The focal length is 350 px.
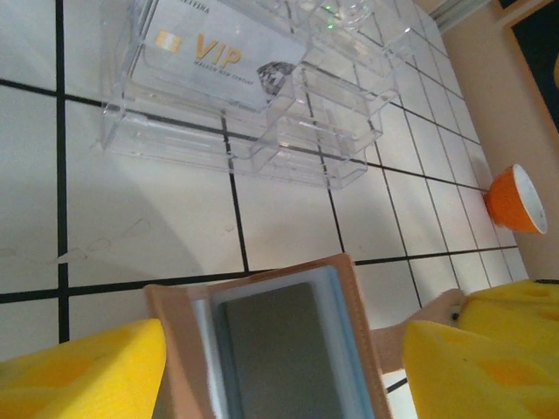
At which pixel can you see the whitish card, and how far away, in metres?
(223,52), 0.183 metres

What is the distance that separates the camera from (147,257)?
7.02 inches

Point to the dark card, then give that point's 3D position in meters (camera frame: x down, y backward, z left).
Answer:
[279,358], at (0.071, -0.166, -0.001)

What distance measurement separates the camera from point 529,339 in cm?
12.0

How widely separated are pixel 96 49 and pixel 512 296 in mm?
245

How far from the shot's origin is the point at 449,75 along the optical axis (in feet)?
2.192

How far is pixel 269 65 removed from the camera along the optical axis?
200 millimetres

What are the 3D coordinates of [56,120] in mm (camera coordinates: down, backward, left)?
(-46, -170, 110)

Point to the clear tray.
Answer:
(332, 131)

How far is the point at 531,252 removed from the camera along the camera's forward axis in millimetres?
619

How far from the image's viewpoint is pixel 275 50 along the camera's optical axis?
194 mm

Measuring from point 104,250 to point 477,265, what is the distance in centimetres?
45.9

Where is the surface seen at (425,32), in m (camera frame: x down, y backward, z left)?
(-0.345, -0.659, -0.285)

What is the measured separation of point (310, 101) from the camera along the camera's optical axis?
0.321 meters

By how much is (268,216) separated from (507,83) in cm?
68.1

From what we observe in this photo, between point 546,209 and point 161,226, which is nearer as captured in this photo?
point 161,226

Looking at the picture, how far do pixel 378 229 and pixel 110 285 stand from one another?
24.2 centimetres

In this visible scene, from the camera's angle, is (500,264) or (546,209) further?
(546,209)

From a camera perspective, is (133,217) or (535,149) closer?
(133,217)

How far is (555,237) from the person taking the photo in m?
0.598
